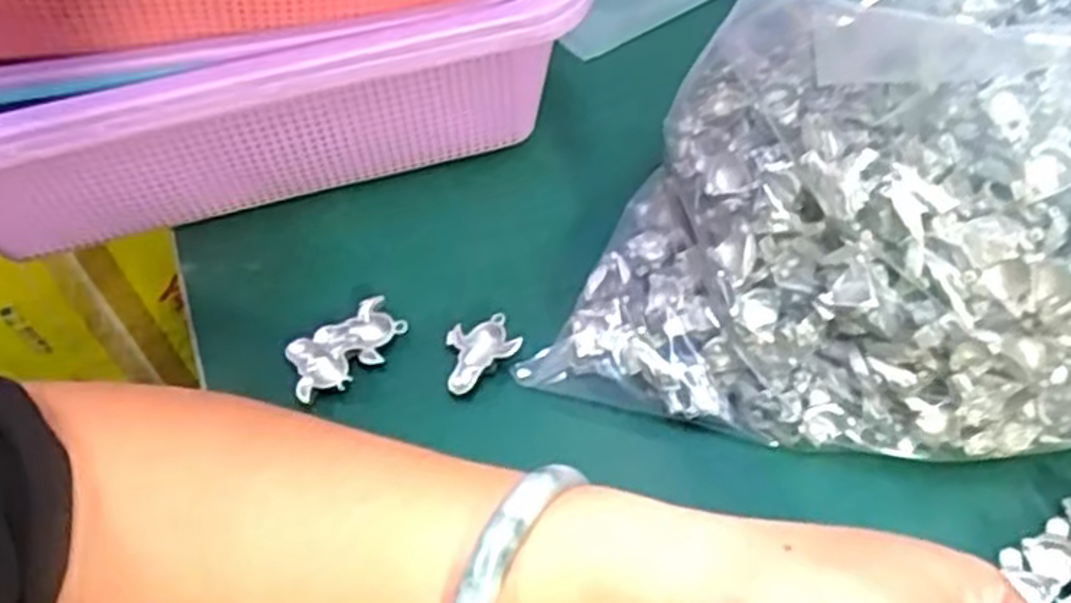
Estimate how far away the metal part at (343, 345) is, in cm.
36.2
